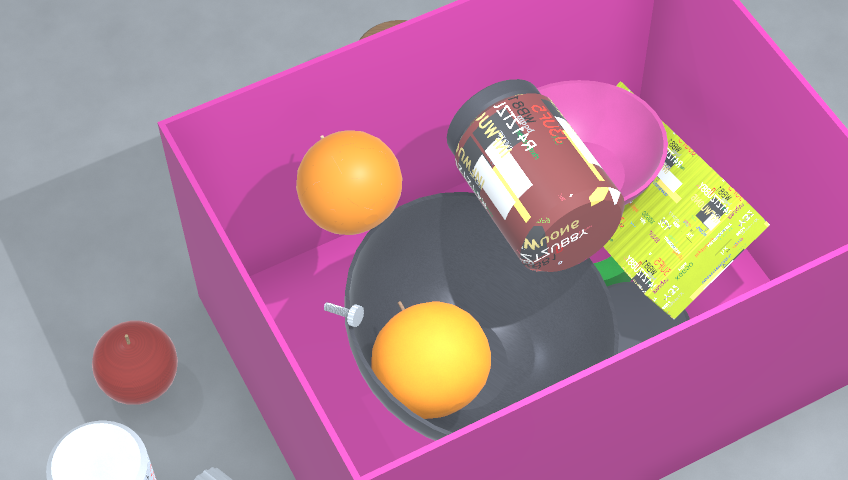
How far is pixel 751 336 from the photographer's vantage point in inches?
42.80

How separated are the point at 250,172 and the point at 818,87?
0.504 m

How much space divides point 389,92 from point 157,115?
27.3cm

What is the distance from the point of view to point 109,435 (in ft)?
3.610

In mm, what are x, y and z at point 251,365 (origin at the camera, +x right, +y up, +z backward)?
(-121, -88, -1183)

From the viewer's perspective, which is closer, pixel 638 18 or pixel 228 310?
pixel 228 310

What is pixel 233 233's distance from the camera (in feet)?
4.112

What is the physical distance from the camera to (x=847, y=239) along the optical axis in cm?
116.0

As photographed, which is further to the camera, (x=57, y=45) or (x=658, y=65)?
(x=57, y=45)

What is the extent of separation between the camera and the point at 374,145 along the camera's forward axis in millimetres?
1126

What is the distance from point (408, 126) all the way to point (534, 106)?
0.158 m

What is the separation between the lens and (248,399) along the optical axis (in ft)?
4.107

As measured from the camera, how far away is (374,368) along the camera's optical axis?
3.639 ft

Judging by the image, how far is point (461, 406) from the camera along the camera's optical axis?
1112mm

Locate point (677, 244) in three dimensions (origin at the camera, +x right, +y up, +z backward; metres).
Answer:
(0.175, -0.003, -1.161)

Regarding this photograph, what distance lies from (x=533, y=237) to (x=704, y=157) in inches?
11.13

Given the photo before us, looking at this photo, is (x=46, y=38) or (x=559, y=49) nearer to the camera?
(x=559, y=49)
